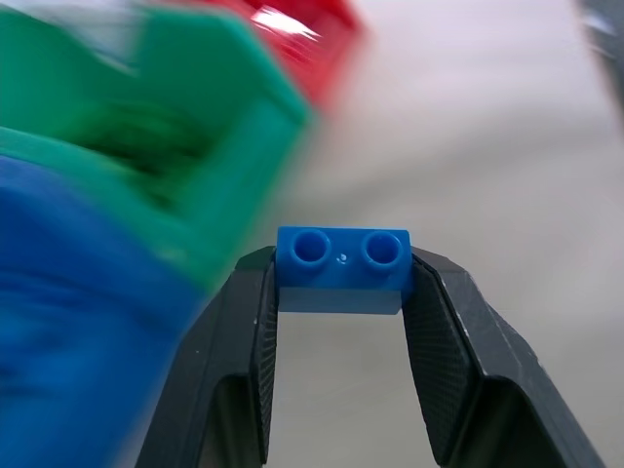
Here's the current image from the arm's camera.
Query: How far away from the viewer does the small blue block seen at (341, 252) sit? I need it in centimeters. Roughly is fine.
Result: Around 9 centimeters
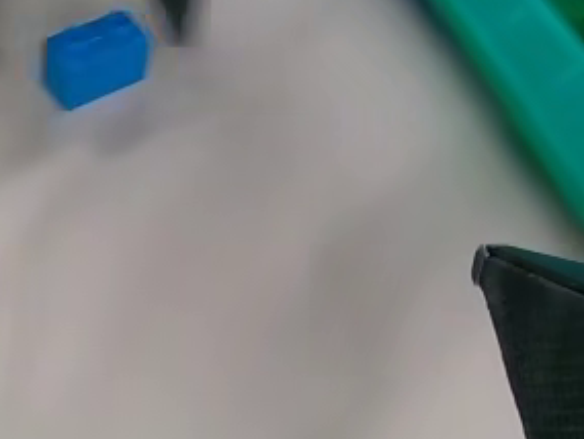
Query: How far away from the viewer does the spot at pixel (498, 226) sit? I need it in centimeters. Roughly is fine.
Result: Around 26 centimeters
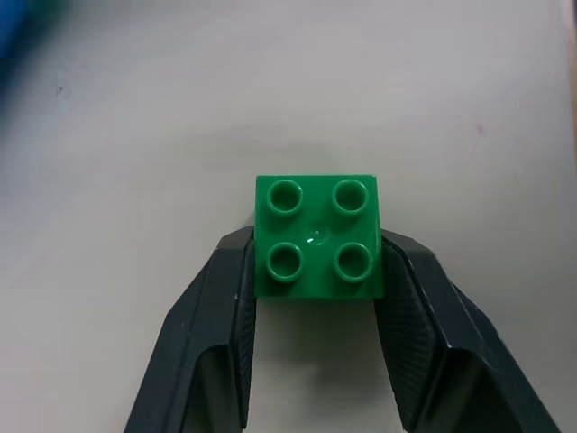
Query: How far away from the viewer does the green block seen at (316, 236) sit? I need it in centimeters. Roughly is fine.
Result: Around 9 centimeters
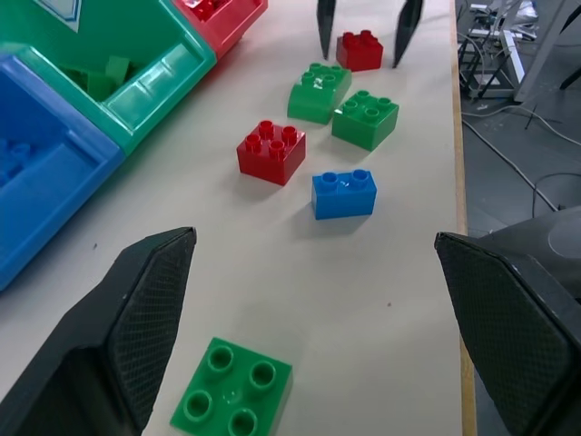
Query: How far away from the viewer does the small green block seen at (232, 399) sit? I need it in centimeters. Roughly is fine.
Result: Around 12 centimeters
